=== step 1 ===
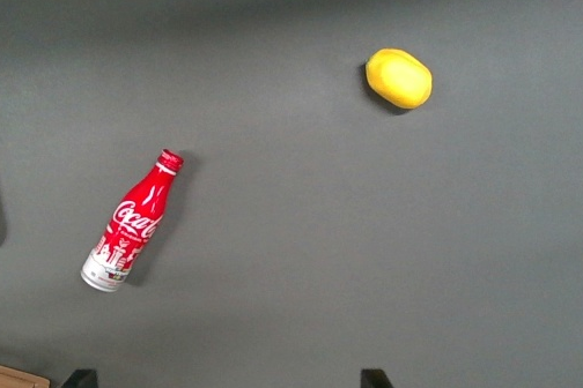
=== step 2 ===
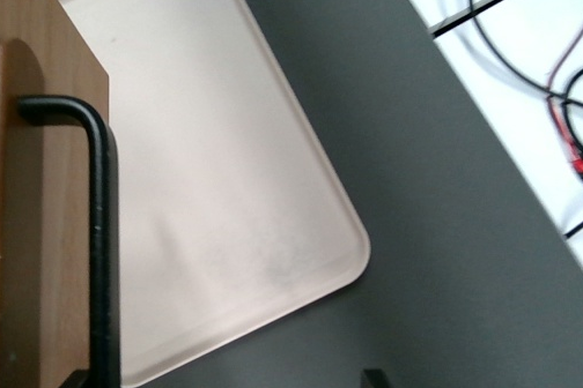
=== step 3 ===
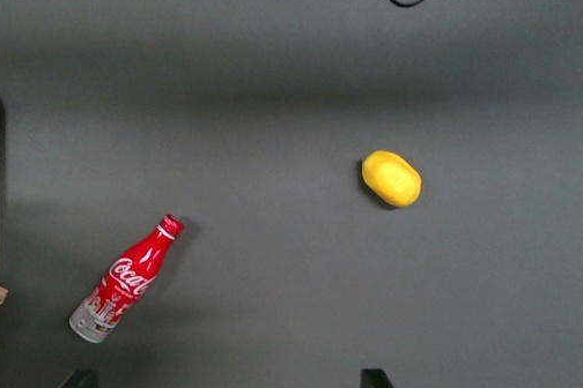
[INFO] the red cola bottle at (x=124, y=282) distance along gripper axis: 0.395m
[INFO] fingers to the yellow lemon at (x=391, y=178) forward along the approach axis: 0.408m
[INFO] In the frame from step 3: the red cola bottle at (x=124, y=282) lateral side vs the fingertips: left
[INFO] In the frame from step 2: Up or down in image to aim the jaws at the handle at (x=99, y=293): up
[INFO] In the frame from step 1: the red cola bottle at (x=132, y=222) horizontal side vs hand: left
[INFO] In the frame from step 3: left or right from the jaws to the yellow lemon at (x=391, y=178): right
